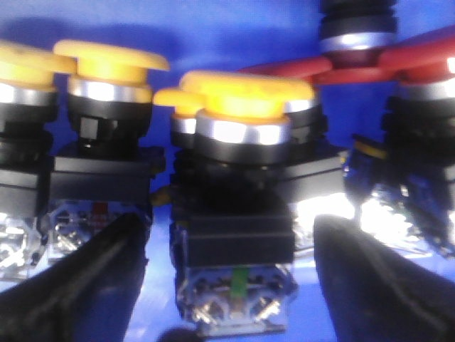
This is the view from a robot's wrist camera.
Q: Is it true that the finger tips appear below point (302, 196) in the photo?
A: yes
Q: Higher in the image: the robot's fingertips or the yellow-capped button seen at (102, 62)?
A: the yellow-capped button seen at (102, 62)
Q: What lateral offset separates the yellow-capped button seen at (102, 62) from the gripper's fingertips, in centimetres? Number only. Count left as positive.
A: 3.7
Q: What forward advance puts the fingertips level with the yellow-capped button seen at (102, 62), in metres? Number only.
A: 0.011
